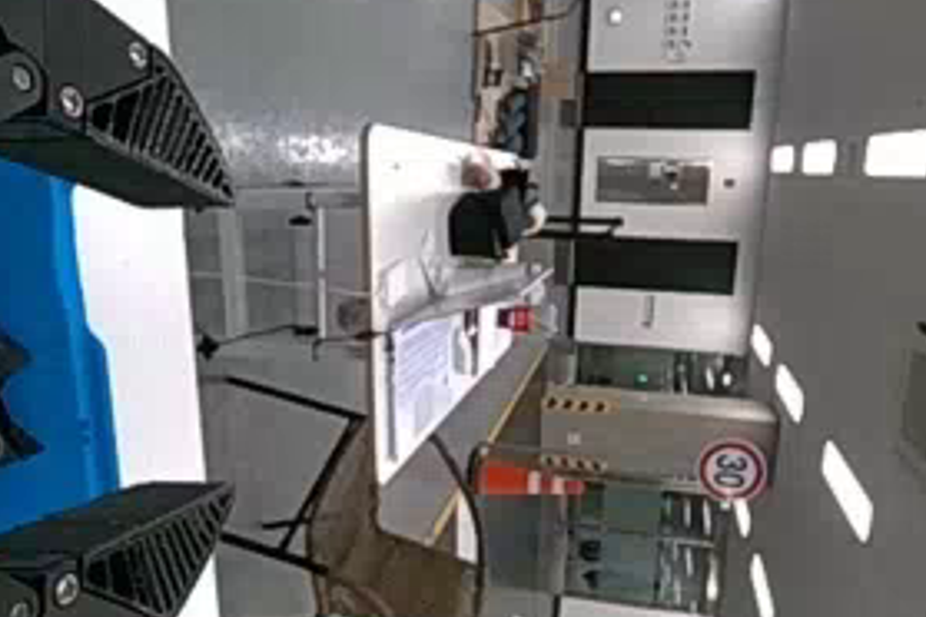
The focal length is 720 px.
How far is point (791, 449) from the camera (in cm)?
721.5
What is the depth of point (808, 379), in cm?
685.9
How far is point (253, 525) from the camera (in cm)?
223.1
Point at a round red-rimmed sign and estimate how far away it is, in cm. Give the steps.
Pixel: (731, 459)
Endpoints: (698, 469), (765, 469)
Span in the image = 765 - 698 = 67 px
True span ≈ 44.6 cm
Distance = focal length * true span / span in the image = 720 * 44.6 / 67 = 479.3 cm
